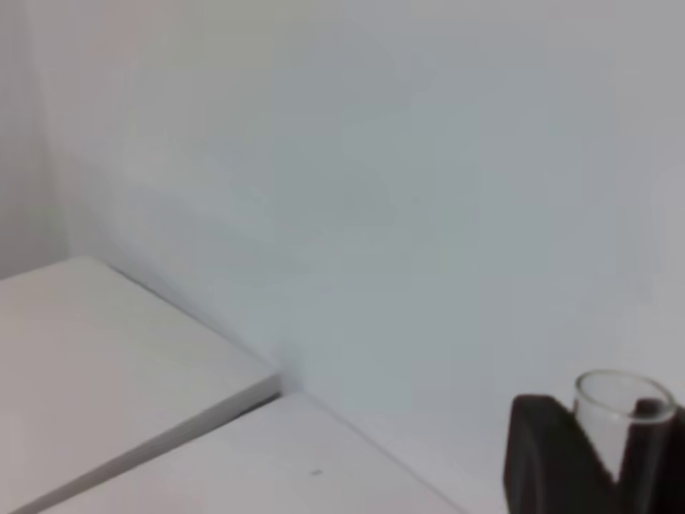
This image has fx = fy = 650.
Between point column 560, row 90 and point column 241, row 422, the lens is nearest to point column 560, row 90.
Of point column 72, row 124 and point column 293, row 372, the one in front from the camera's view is point column 293, row 372.
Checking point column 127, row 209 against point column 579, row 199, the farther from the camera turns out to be point column 127, row 209.
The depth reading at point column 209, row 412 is 764 mm.
